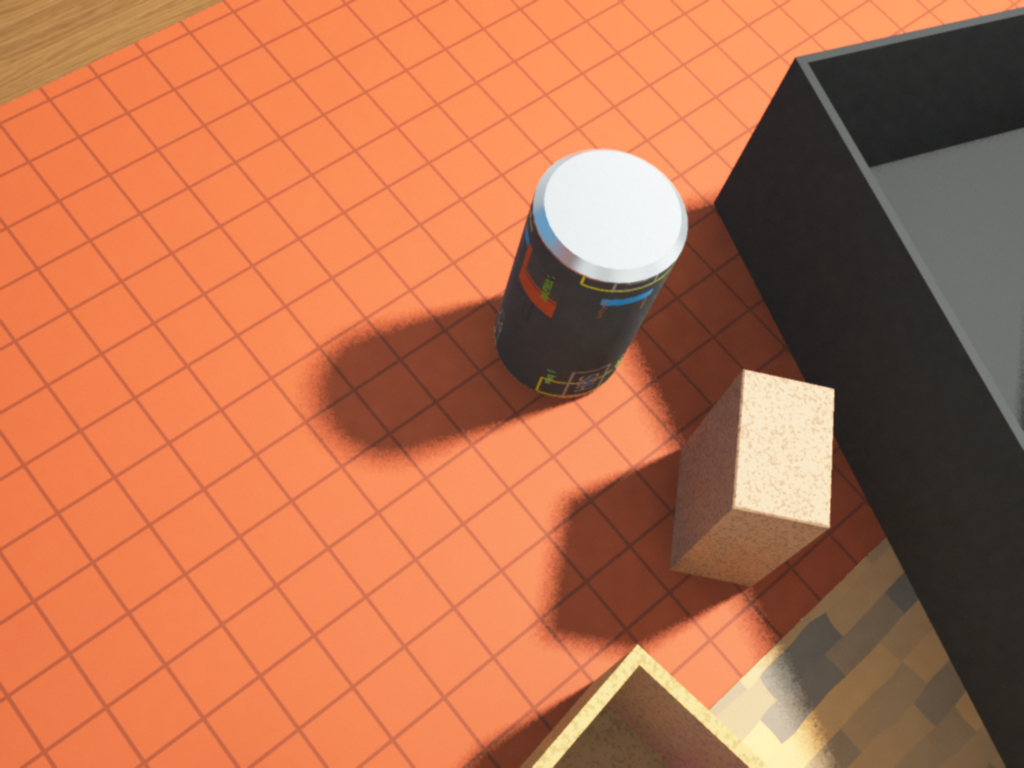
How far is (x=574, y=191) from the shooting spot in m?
0.470

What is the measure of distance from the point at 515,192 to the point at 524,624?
0.234 metres

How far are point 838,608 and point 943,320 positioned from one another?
0.150 m

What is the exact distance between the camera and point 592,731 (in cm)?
49.6

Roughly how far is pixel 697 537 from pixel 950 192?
0.293 metres

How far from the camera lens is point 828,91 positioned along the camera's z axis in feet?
1.816

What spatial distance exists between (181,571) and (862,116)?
40.7cm

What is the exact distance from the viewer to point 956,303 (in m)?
0.623

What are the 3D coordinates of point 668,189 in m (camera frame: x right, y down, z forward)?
(0.066, -0.082, 0.478)

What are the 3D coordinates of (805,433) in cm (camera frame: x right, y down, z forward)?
(12.2, 2.1, 47.3)

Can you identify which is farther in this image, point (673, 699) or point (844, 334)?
point (844, 334)

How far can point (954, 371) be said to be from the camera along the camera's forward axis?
18.81 inches

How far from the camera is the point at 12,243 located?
55.4 centimetres

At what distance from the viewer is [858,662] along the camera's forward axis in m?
0.530

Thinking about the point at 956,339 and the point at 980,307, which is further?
the point at 980,307

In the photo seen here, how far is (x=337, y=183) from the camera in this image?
23.54 inches

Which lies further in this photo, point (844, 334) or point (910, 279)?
point (844, 334)
